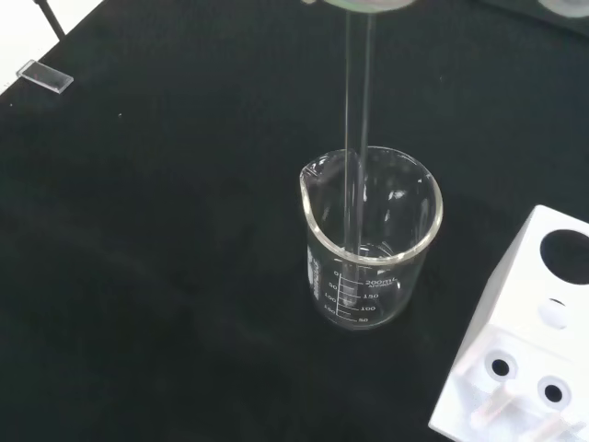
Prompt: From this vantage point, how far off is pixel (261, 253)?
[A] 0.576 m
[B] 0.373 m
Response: [B] 0.373 m

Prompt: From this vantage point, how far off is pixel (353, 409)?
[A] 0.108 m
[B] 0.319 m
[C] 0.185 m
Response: [B] 0.319 m

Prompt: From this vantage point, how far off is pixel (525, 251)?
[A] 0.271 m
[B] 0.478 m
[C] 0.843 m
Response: [A] 0.271 m

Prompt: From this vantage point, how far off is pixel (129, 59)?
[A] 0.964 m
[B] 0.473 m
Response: [B] 0.473 m

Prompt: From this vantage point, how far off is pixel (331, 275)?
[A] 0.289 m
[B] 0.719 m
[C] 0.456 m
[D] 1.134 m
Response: [A] 0.289 m

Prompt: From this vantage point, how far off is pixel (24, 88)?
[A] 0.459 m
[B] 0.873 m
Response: [A] 0.459 m

